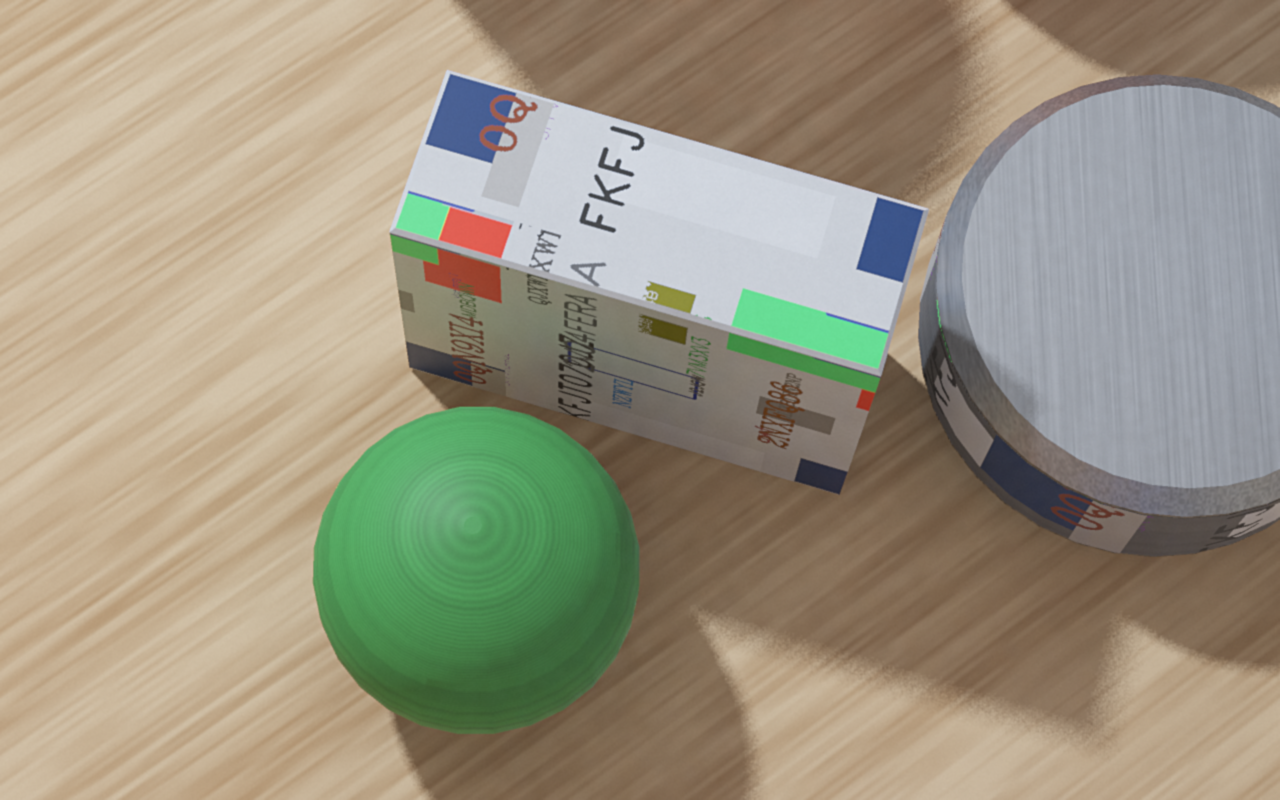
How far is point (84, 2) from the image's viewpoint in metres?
0.549

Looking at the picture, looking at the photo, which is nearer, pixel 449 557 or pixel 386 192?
pixel 449 557

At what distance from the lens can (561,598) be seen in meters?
0.462

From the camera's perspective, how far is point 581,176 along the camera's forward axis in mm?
465

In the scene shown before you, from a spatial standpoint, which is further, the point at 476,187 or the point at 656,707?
the point at 656,707

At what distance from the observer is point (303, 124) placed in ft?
1.779

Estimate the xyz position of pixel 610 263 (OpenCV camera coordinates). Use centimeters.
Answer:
(-0.5, -2.2, 46.0)

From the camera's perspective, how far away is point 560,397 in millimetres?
516

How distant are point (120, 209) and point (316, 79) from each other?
0.150 feet

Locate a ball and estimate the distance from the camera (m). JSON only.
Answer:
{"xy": [476, 570], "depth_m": 0.457}

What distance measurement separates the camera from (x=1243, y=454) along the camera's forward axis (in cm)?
49.0

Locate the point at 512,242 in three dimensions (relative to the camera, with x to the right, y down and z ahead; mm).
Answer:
(-21, -26, 461)

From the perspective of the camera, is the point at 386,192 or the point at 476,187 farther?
the point at 386,192

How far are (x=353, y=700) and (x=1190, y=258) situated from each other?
0.171 meters

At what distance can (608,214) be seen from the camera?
463 millimetres

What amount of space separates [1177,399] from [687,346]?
9.0 centimetres

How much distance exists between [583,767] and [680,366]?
0.078 m

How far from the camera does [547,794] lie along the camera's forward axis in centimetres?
50.2
